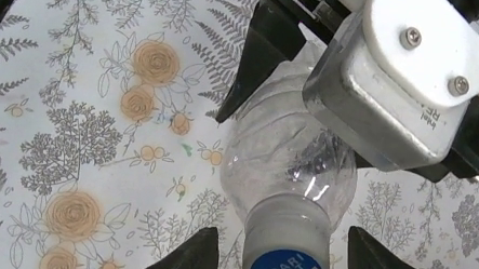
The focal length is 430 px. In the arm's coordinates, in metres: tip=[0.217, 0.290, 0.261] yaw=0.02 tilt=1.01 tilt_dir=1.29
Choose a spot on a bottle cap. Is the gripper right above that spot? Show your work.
Bottle cap: at (287, 227)
Spot straight below the gripper: (281, 237)
Offset right in the image ~ -0.005 m
Offset up in the image ~ 0.004 m
Image right, in the arm's axes = (cos(yaw), sin(yaw)) = (cos(0.02), sin(0.02)) = (1.000, 0.020)
Image up, in the arm's axes = (-sin(yaw), cos(yaw)) = (-0.020, 1.000)
Move = offset right * image right + offset up * image up = -0.005 * (1.000, 0.020) + 0.004 * (-0.020, 1.000) = (-0.005, 0.004) m
New position = tip + move = (0.217, 0.290) + (-0.005, 0.004) = (0.212, 0.294) m
Length of the move = sqrt((-0.005)**2 + 0.004**2) = 0.006 m
Lined up (within 0.02 m)? 0.006 < 0.02, so yes
